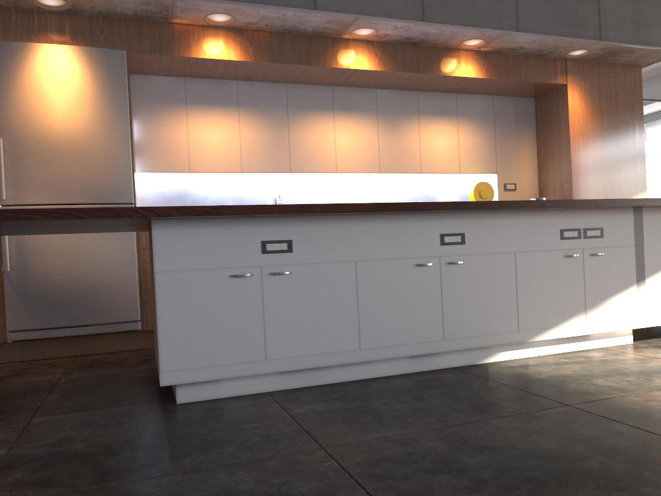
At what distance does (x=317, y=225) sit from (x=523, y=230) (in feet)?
4.29

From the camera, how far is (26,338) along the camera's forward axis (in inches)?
172

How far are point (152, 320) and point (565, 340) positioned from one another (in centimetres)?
321

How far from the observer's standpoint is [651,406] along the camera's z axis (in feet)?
7.79

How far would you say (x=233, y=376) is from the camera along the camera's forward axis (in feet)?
9.41

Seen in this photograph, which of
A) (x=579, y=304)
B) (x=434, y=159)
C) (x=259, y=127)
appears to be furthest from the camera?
(x=434, y=159)

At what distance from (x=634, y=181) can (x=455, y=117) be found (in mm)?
2199

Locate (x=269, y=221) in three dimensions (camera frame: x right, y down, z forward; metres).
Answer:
(-0.44, -0.20, 2.94)

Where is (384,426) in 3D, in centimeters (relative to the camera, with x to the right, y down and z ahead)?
(12, 66, 229)

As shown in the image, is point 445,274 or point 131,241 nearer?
point 445,274

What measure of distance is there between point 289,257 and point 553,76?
4.51 m

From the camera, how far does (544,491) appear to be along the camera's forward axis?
1610mm

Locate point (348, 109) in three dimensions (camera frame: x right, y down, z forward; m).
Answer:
(-0.06, -1.57, 5.93)

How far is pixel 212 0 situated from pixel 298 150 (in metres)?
1.68

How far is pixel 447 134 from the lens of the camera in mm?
6336

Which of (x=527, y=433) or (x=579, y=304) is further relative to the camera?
(x=579, y=304)

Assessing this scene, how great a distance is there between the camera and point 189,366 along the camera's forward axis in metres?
2.79

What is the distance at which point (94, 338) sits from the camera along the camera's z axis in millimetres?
4618

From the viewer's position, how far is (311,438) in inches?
85.7

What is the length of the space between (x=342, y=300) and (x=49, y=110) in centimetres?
299

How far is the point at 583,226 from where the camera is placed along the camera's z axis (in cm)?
365

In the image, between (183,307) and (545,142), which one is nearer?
(183,307)

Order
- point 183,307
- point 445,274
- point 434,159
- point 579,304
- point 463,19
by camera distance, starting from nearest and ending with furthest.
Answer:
1. point 183,307
2. point 445,274
3. point 579,304
4. point 463,19
5. point 434,159
